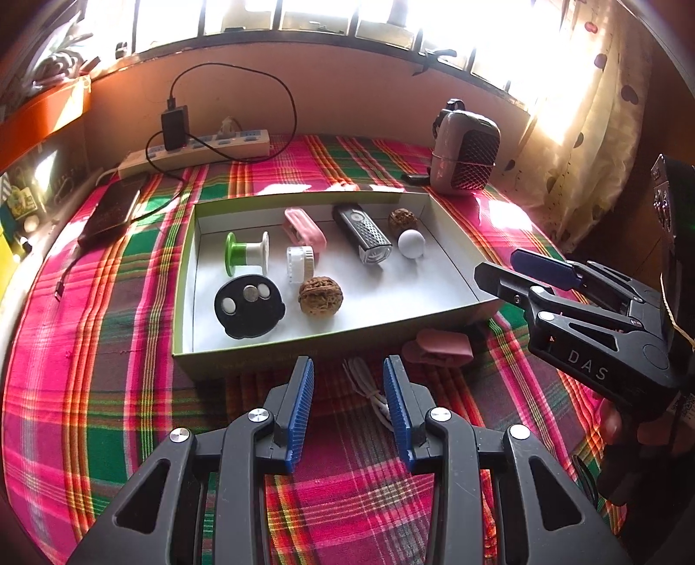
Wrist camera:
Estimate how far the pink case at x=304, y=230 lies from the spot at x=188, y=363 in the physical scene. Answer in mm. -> 136
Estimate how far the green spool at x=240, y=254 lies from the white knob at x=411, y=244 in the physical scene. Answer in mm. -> 146
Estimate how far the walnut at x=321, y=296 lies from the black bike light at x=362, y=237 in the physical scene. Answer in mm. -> 73
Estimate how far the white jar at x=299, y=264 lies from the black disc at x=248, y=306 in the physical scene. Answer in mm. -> 47
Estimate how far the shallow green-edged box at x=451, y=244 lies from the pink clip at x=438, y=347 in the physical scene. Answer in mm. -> 133
